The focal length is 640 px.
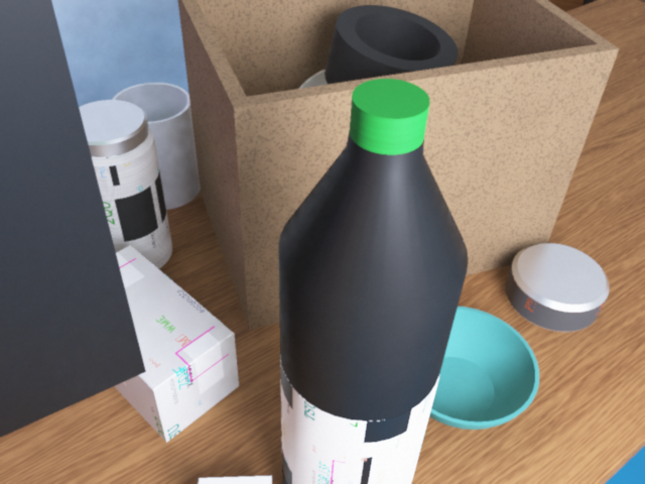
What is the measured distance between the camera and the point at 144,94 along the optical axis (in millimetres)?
660

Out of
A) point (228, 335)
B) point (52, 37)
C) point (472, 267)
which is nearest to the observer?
point (52, 37)

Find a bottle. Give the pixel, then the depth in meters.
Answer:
(367, 299), 0.266 meters

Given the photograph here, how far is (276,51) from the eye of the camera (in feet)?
1.983

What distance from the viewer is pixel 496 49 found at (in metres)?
0.622

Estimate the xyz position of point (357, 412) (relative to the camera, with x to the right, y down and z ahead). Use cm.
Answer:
(1.7, 8.4, 31.6)

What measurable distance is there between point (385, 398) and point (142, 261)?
281mm

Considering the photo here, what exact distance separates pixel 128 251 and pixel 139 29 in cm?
54.5

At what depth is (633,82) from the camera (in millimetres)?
911

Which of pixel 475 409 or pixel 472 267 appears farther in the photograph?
pixel 472 267

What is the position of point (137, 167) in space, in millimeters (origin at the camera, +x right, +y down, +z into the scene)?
(-150, -60, 521)

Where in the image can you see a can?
[556, 287]

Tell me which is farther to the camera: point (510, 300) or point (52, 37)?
point (510, 300)

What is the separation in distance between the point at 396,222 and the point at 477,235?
342 millimetres

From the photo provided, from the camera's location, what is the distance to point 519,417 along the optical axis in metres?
0.503

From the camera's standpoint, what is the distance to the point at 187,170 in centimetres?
65.9

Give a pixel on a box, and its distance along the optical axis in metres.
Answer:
[173, 350], 0.456 metres

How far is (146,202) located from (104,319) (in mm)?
223

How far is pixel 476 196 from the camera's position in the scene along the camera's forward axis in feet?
1.789

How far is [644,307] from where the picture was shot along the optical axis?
0.594 meters

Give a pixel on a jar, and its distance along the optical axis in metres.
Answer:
(128, 177), 0.520 metres
